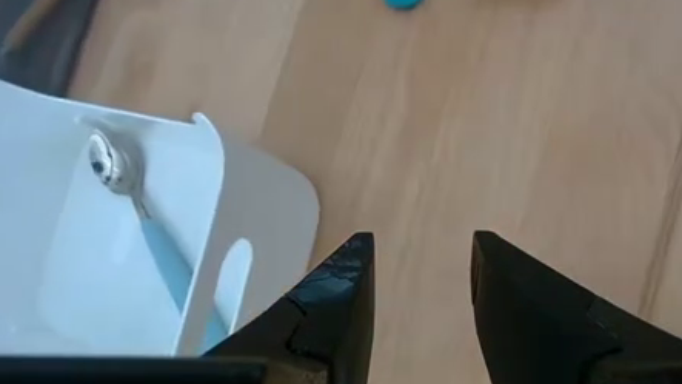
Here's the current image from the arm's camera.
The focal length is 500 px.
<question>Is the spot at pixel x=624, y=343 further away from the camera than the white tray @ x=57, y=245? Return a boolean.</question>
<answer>false</answer>
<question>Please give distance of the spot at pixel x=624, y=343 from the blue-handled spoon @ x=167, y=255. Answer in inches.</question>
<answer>9.6 inches</answer>
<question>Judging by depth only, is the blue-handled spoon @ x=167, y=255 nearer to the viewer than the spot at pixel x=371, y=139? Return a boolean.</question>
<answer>false</answer>
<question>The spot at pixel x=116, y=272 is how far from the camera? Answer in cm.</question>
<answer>28.6 centimeters</answer>
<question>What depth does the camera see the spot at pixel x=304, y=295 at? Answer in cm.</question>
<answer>7.5 centimeters</answer>
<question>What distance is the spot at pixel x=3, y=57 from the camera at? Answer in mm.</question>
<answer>343 millimeters</answer>
